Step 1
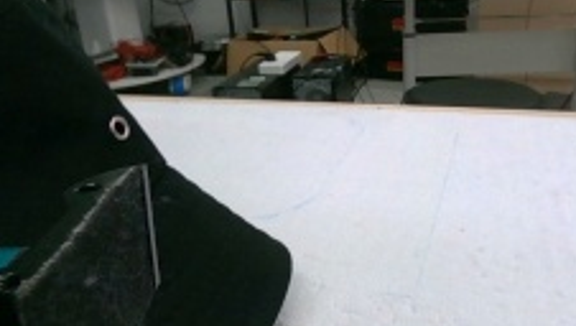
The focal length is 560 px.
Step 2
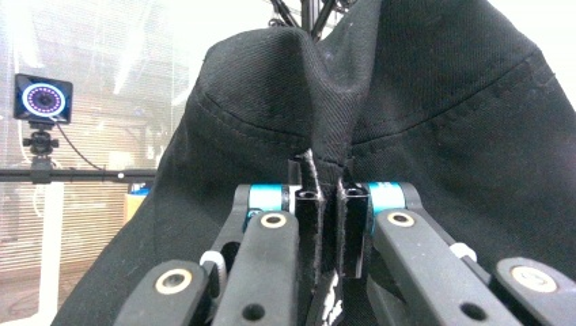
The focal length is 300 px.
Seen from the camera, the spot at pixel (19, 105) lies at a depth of 80.6 centimetres.
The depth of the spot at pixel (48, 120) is 85.0 centimetres.
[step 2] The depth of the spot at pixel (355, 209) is 8.7 centimetres.
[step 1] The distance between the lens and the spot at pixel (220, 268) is 20.4 centimetres.
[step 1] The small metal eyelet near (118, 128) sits 19.9 centimetres from the camera.
